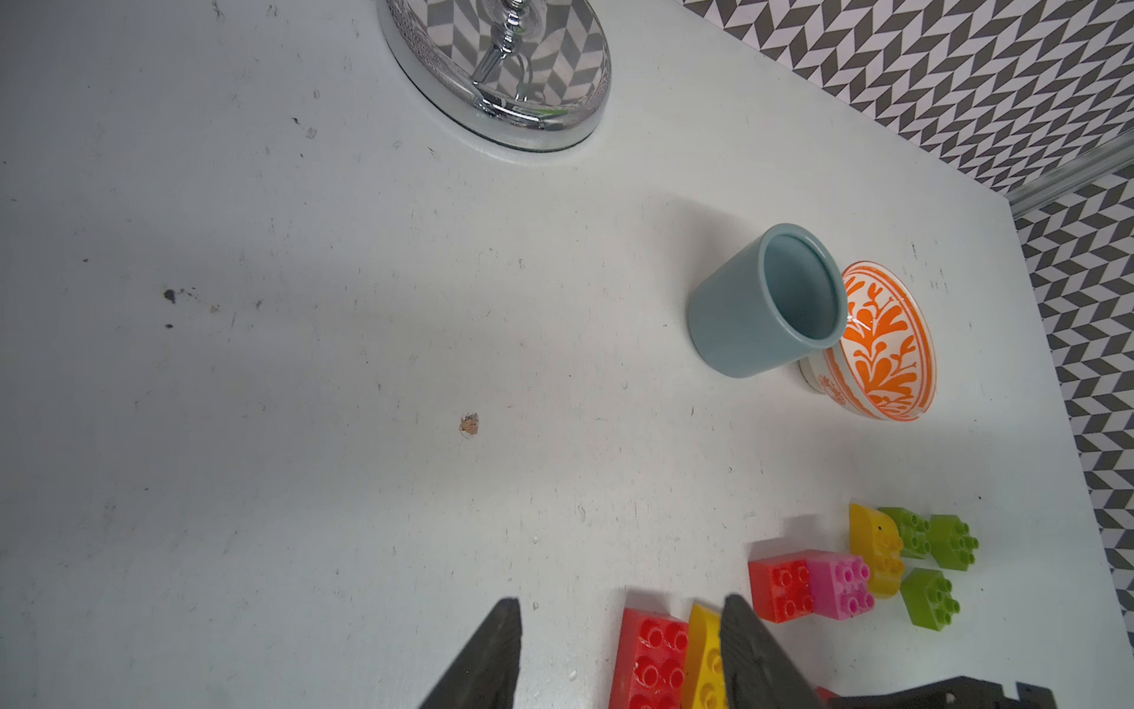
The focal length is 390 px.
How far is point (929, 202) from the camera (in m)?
0.516
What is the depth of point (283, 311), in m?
0.187
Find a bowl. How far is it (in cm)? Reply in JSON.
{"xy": [876, 373], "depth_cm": 33.7}
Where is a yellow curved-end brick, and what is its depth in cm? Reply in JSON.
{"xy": [876, 542], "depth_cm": 30.2}
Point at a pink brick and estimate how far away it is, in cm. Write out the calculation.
Pixel: (840, 572)
Edges: (811, 588), (868, 579)
Apparent size = √((868 − 811)² + (588 − 579)²) = 58 px
True size ≈ 3.7 cm
Depth = focal length × true size / apparent size = 390 × 3.7 / 58 = 24.9 cm
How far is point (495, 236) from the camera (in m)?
0.243
